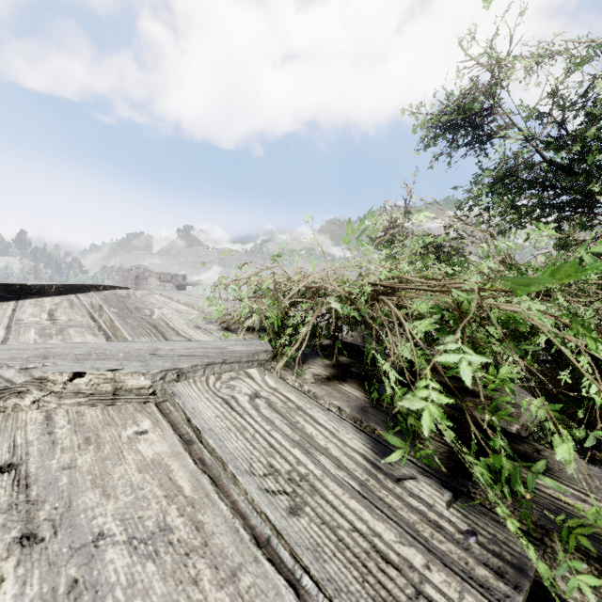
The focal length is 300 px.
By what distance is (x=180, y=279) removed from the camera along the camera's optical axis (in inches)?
1277

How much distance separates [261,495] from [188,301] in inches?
154

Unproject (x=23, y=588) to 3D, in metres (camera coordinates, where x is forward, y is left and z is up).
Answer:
(0.57, 0.53, -0.55)

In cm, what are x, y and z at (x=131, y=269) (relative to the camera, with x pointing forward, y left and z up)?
(2827, 1594, 296)

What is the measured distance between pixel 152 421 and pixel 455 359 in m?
1.11

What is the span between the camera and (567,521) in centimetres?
77

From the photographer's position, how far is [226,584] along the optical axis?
607mm

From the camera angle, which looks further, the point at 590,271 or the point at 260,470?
the point at 260,470

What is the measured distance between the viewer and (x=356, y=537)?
0.72 metres

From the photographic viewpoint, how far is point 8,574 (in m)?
0.59

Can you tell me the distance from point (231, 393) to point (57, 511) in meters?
0.68

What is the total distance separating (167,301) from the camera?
177 inches

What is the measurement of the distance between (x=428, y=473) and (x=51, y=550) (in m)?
1.02

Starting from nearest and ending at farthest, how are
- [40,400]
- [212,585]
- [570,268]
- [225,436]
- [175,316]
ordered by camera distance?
[212,585] → [570,268] → [225,436] → [40,400] → [175,316]

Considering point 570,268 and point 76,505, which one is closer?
point 570,268

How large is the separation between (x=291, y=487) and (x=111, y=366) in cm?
97

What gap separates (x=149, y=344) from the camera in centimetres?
175

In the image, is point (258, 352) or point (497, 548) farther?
point (258, 352)

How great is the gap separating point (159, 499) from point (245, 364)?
89 centimetres

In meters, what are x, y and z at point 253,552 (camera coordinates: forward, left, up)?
(0.68, 0.11, -0.57)

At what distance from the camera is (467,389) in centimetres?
181

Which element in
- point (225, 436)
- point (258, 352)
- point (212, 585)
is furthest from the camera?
point (258, 352)

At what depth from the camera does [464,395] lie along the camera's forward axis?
67.6 inches
